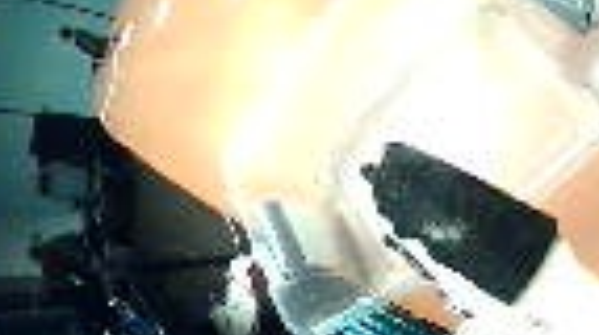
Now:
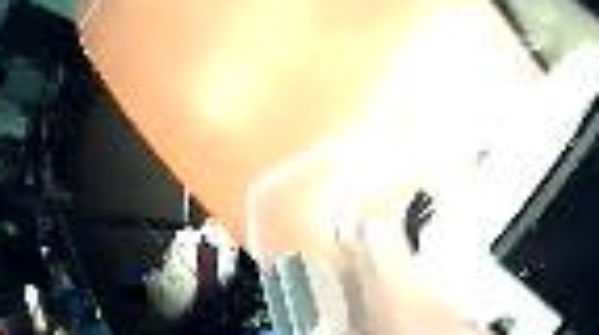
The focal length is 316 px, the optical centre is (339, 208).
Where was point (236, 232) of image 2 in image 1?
[246, 220]
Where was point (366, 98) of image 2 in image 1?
[318, 79]
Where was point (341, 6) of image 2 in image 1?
[285, 19]
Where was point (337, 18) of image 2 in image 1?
[284, 30]
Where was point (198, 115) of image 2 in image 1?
[208, 147]
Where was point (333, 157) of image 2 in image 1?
[274, 116]
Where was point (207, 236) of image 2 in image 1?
[256, 261]
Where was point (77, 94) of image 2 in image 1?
[120, 181]
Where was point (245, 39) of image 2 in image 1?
[226, 75]
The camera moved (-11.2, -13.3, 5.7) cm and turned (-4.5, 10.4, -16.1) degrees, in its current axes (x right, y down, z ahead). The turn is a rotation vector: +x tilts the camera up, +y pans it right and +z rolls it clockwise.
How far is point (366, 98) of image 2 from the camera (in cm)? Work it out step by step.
Match in image 1: (318, 79)
Lens distortion: small
With the camera's turn undone = (318, 79) rotated by (4.5, -10.4, 16.1) degrees = (301, 37)
Shift in x = 301 − 366 = -65 px
Pixels from centre = 301 − 339 = -38 px
Depth = (focal length × move right − pixels from centre × move ahead) ÷ shift = (316 × (-11.2) − (-38) × 5.7) ÷ (-65) = (-3539.2 − (-216.6)) ÷ (-65) = -3322.6 ÷ (-65) = 51.1 cm
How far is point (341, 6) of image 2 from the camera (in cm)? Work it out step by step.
Match in image 1: (285, 19)
Lens distortion: too large to triangulate
Depth by eye ≈ 56.0 cm
